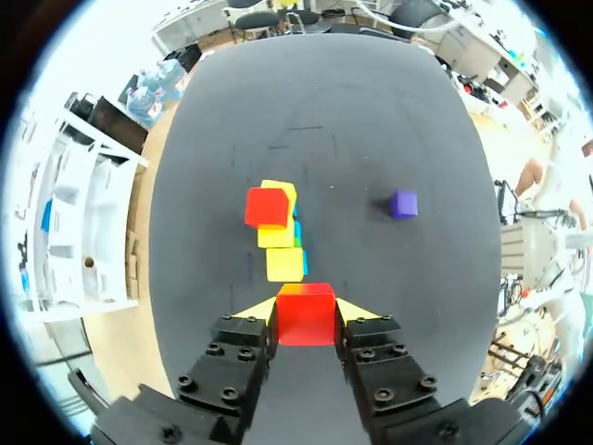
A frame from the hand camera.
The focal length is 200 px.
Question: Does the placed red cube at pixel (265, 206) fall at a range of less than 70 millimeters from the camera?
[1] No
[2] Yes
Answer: 1

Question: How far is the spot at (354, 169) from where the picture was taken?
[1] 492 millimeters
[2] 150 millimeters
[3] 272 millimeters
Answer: 3

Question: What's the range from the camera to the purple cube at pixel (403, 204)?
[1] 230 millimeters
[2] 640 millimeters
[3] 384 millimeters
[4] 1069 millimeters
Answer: 1

